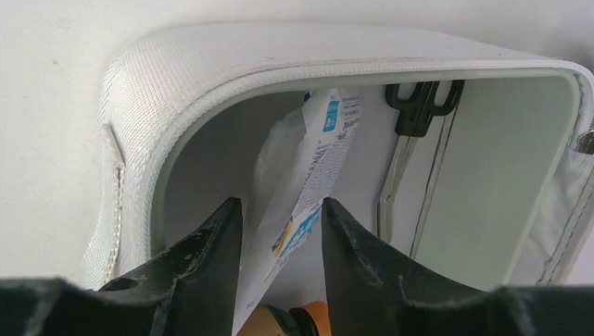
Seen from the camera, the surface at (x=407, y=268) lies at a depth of 0.084 m.
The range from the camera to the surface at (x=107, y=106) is 0.145 m.
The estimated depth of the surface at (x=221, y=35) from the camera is 0.145 m.
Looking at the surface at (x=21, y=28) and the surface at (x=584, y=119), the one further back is the surface at (x=584, y=119).
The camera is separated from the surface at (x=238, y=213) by 0.130 m.
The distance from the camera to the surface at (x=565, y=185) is 0.221 m.
